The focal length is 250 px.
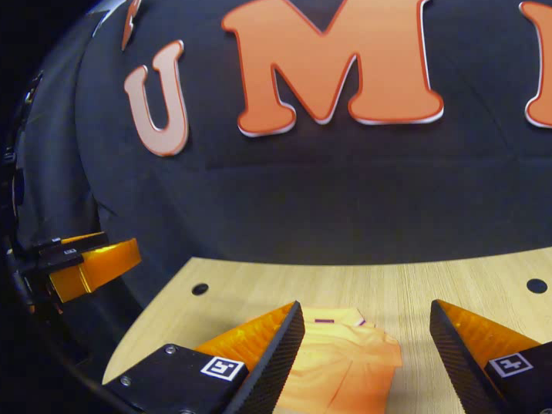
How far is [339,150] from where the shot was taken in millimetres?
401

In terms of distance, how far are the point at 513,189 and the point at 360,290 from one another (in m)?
0.398

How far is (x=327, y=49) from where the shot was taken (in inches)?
12.08

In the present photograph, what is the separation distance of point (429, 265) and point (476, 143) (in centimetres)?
33.9

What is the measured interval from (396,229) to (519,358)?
44.6 cm

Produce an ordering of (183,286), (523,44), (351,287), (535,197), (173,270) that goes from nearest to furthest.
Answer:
1. (523,44)
2. (535,197)
3. (351,287)
4. (183,286)
5. (173,270)

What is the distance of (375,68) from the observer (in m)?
0.295

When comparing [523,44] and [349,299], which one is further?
[349,299]

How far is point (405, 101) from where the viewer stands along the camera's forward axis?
304 mm

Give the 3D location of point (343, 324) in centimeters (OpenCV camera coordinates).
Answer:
(10.9, 24.9, 40.1)

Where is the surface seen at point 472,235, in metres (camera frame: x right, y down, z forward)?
(0.402, 0.072, 0.389)

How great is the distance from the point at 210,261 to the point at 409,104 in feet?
2.352

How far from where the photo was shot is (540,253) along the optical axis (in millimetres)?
320

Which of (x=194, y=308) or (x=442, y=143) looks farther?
(x=194, y=308)

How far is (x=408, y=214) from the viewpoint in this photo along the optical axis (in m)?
0.422

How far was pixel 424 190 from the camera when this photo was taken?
1.244ft

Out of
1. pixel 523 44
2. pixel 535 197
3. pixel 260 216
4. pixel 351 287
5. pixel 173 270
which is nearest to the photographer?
pixel 523 44

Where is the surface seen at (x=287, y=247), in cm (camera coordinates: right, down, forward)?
(2.6, 11.2, 59.7)

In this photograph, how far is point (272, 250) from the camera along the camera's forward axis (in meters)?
0.625

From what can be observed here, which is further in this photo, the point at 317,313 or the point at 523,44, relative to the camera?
the point at 317,313

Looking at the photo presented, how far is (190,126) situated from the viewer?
1.610 ft

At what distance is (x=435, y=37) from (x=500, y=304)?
549 millimetres

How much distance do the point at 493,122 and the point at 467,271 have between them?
369 millimetres
